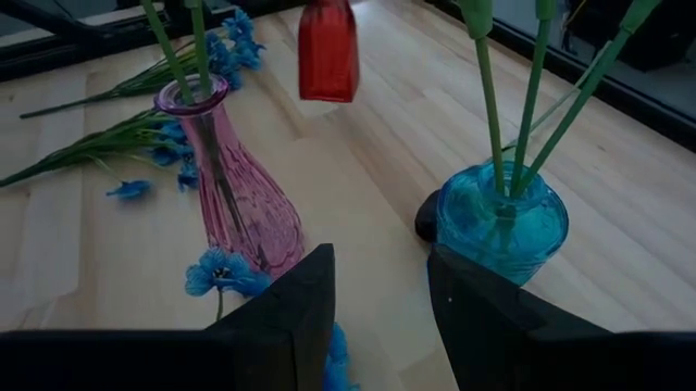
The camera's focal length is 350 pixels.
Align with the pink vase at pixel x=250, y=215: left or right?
It's left for the pink vase at pixel x=250, y=215.
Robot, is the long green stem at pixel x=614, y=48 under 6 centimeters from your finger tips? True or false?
false
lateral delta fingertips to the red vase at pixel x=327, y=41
It's 3.1 centimeters left.
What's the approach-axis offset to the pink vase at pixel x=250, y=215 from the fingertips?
Roughly 10.5 centimeters ahead of the tips.
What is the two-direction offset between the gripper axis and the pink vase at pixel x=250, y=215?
Move 7.3 centimeters left and 3.2 centimeters down.
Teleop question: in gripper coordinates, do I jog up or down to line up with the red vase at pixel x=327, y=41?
Move up.
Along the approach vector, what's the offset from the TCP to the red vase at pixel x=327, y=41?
Something like 22.8 centimeters.
